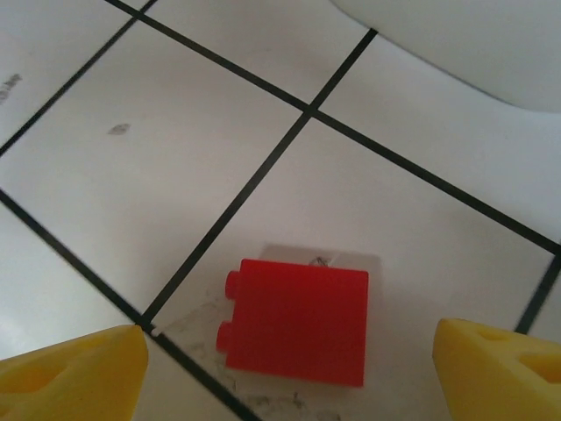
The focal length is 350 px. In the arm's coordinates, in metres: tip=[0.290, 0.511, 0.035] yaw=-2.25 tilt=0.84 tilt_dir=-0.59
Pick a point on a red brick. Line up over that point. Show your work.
Red brick: pixel (298, 320)
Where the gripper would land: (289, 342)
Error right in the picture ~ 0.003 m
Error up in the picture ~ 0.006 m
Picture right, in the arm's axes = (cos(yaw), sin(yaw)) = (cos(-2.25), sin(-2.25)) = (-0.628, -0.778)
Picture up, in the arm's axes = (-sin(yaw), cos(yaw)) = (0.778, -0.628)
Move = error right * picture right + error up * picture up = 0.003 * (-0.628, -0.778) + 0.006 * (0.778, -0.628) = (0.003, -0.006) m
Goal = tip + move = (0.290, 0.511) + (0.003, -0.006) = (0.293, 0.505) m
Distance to move = sqrt(0.003**2 + (-0.006)**2) = 0.007 m
Lined up before the move (within 0.02 m)? 0.007 < 0.02, so yes
